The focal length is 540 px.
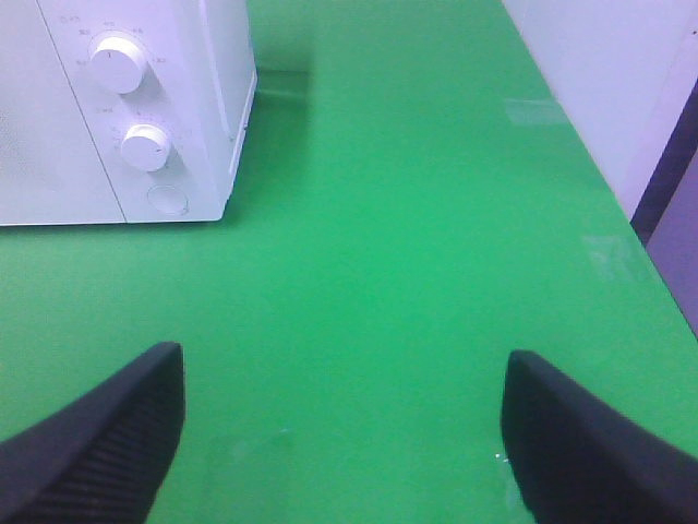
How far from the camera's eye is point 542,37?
74.3 cm

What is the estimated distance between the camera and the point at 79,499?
68mm

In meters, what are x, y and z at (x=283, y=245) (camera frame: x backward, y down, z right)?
(-0.526, 0.002, -0.064)

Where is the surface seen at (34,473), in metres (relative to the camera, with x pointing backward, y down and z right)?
(-0.065, 0.027, -0.037)

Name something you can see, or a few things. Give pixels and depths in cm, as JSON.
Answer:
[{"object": "pale wall", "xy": [611, 76], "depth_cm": 57.6}]

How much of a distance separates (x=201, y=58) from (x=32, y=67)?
0.12 m

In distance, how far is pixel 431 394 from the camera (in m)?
0.41

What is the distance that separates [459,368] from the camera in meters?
0.43

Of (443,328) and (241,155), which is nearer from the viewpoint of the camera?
(443,328)

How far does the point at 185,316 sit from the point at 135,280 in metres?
0.07

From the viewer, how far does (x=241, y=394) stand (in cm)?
41.5

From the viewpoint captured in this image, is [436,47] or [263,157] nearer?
[263,157]

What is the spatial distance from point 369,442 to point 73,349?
0.25m

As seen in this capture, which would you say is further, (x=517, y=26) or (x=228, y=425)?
(x=517, y=26)

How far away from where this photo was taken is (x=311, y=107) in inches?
27.51

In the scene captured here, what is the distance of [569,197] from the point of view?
0.57 metres

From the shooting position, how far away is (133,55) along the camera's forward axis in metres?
0.40

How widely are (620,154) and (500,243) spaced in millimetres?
170
